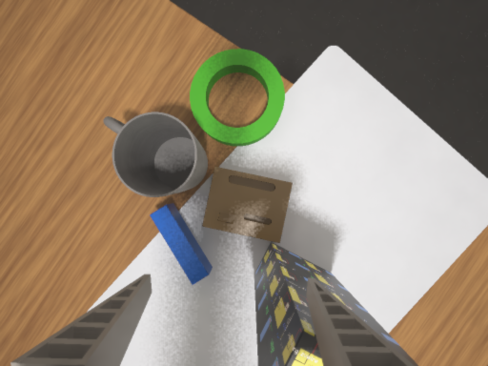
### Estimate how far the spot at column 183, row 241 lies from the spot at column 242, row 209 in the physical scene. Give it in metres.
0.08

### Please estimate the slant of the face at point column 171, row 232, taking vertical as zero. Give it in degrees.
90

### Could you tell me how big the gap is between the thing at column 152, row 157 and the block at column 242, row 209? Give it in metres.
0.01

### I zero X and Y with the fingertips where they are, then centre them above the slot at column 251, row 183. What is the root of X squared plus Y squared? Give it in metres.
0.06

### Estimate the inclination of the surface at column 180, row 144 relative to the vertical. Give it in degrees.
90

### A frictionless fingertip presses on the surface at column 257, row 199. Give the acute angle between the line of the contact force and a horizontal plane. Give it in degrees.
90

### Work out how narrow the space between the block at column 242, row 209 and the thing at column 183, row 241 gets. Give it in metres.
0.02

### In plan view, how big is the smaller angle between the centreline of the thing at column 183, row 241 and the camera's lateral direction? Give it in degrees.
58

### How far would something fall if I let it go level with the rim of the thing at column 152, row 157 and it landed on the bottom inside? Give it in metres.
0.10

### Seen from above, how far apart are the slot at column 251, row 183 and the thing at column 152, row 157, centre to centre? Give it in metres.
0.09

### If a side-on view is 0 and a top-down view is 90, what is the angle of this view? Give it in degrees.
89

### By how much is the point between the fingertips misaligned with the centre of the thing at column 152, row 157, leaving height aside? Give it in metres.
0.11

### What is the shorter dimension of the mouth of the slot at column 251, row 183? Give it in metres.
0.01

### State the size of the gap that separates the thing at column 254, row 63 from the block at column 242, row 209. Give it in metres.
0.03

